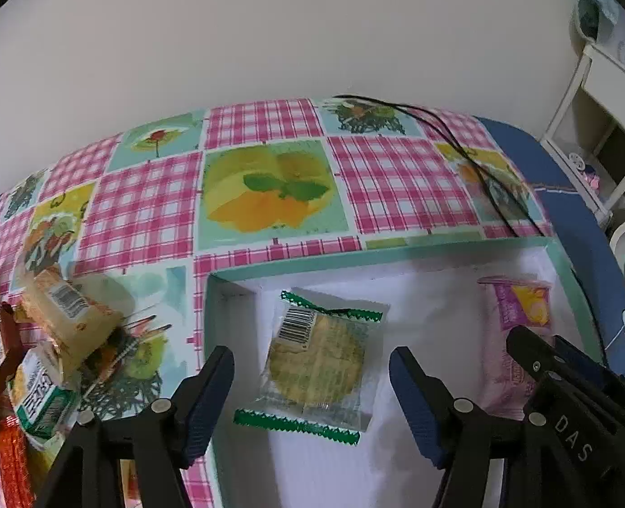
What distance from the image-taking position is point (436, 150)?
269mm

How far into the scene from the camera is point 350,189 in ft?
0.73

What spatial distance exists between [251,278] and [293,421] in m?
0.08

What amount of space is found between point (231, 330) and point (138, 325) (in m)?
0.07

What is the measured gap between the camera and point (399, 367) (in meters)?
0.10

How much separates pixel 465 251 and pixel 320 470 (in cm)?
17.1

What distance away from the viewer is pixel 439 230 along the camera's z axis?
0.21 meters

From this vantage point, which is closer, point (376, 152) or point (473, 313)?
point (473, 313)

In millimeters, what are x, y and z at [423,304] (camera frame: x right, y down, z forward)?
(74, 33, 172)

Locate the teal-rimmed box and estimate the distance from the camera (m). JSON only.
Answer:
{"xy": [402, 252], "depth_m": 0.170}

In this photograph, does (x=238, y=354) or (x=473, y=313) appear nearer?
(x=238, y=354)

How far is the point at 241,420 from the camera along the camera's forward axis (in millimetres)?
119

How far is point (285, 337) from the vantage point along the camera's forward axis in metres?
0.14

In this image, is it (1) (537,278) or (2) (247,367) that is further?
(1) (537,278)

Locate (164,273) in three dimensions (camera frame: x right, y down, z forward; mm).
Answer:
(-106, 12, 179)

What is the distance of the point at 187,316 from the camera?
16.5 centimetres

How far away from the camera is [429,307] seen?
17.2cm

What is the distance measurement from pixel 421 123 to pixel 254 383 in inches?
12.86
